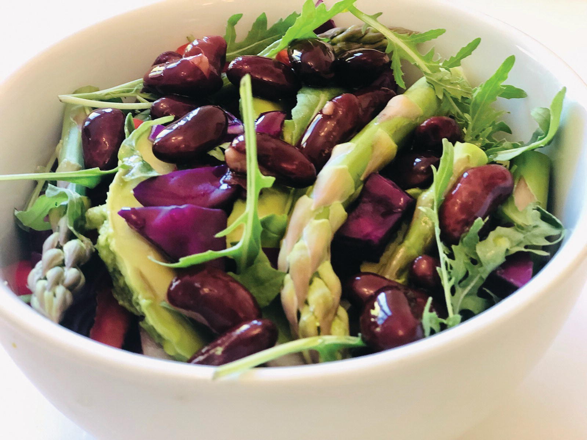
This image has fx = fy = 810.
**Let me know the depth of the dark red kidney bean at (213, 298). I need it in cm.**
15.5

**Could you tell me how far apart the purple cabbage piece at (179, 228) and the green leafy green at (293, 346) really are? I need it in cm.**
4.1

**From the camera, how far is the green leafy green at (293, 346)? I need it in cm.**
13.8

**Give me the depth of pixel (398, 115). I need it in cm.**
19.2

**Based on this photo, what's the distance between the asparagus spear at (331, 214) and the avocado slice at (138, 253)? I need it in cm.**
4.1

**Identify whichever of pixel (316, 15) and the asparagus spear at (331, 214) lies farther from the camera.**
pixel (316, 15)

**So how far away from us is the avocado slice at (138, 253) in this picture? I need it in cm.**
16.7

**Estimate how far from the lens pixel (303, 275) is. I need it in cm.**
16.0

